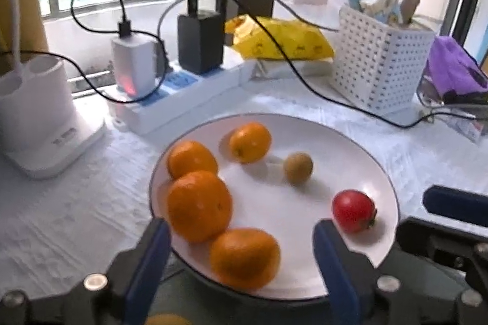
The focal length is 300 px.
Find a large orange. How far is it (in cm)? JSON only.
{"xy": [245, 257], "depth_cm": 14.7}
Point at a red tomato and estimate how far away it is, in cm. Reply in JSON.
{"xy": [353, 208], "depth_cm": 18.9}
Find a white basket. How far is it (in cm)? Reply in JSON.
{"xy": [380, 61], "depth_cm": 29.3}
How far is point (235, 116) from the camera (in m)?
0.26
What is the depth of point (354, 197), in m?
0.19
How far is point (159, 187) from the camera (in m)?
0.20
